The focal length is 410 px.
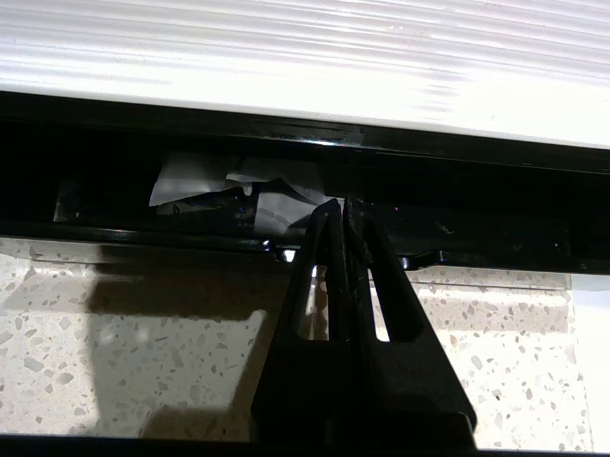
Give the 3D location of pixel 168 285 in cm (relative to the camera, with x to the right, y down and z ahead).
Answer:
(-5.2, 2.2, 15.8)

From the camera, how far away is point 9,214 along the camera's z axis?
0.119m

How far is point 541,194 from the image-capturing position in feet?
0.458

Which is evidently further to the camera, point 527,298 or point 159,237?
point 527,298

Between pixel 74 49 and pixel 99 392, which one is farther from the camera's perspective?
pixel 99 392

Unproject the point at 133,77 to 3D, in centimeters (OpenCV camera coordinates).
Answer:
(-4.3, -3.8, 10.5)

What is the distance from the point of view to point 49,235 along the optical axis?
104mm

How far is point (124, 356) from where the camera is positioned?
0.494 feet

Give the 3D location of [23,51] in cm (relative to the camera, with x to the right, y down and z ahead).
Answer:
(-7.0, -4.4, 10.4)

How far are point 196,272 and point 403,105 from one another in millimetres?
98

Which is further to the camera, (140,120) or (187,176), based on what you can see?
(187,176)

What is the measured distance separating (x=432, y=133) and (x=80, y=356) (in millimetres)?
141

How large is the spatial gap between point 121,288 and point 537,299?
16.7 centimetres

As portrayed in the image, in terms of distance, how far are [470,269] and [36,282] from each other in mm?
151

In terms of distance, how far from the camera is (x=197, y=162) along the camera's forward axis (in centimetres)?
13.6

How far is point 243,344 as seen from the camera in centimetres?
15.6

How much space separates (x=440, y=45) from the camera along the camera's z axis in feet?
0.388

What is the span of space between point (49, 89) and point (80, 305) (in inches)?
3.32

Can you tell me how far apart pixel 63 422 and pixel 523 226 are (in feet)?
0.608

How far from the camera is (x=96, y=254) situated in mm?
123

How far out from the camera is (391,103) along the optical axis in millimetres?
111
